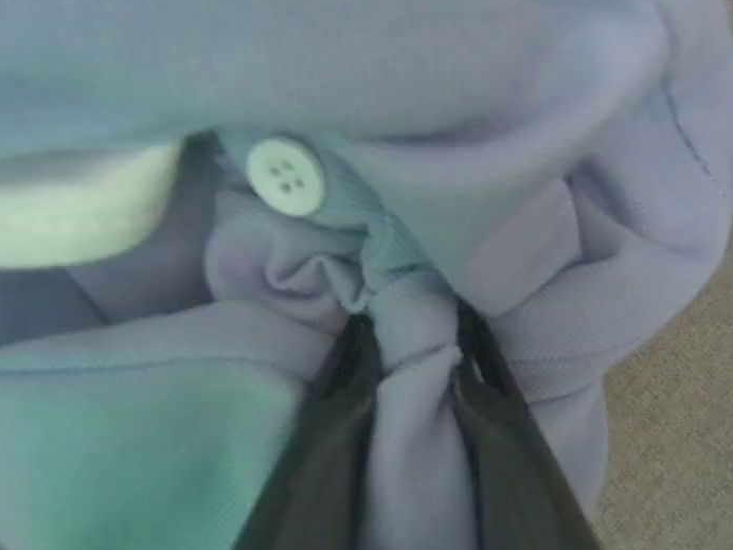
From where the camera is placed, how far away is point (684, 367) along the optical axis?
143 mm

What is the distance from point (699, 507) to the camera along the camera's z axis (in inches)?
5.63

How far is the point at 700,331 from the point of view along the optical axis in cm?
14.5

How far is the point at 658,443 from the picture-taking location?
0.140 metres

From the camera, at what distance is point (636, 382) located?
14.0 centimetres
